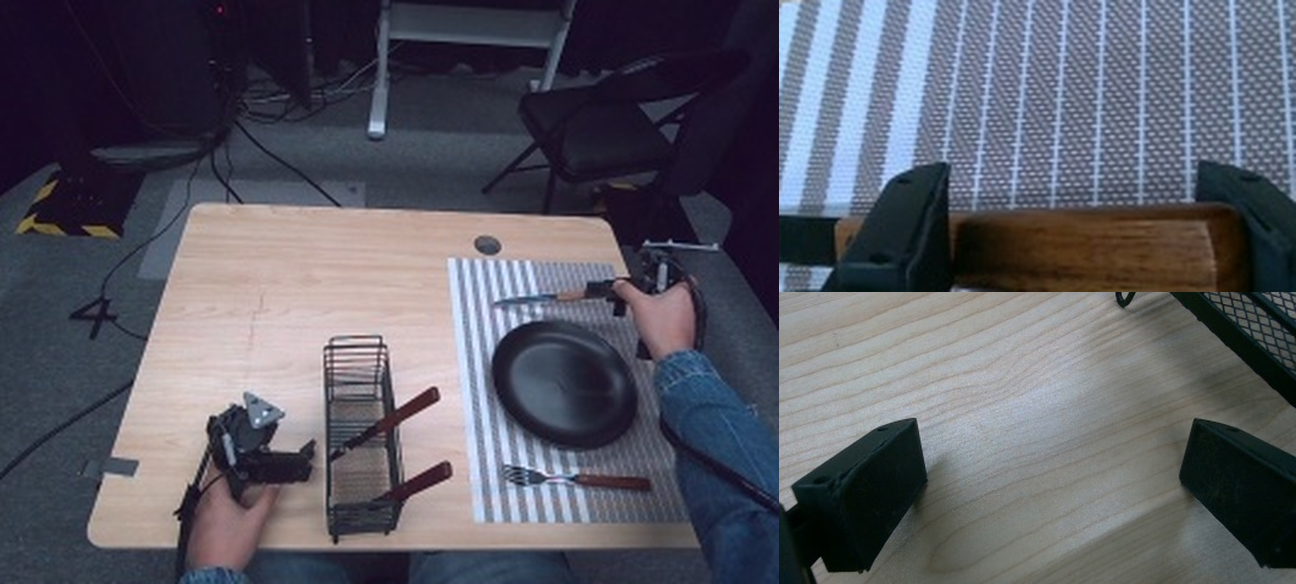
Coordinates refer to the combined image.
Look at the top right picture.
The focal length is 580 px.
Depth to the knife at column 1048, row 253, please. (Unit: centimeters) 9.4 cm
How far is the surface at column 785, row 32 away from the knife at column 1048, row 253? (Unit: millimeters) 190 mm
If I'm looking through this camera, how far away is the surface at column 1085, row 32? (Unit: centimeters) 18.4 cm
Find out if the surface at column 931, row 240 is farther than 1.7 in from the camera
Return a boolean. True
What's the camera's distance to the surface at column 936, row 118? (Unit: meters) 0.194 m
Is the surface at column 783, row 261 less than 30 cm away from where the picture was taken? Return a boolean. True
